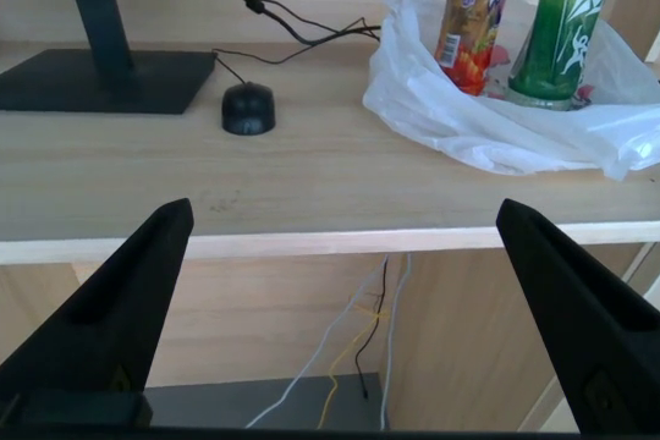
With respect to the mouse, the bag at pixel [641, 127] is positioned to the right in the frame.
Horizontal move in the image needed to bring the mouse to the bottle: right.
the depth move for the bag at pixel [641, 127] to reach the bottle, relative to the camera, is farther
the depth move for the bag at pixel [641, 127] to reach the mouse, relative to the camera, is farther
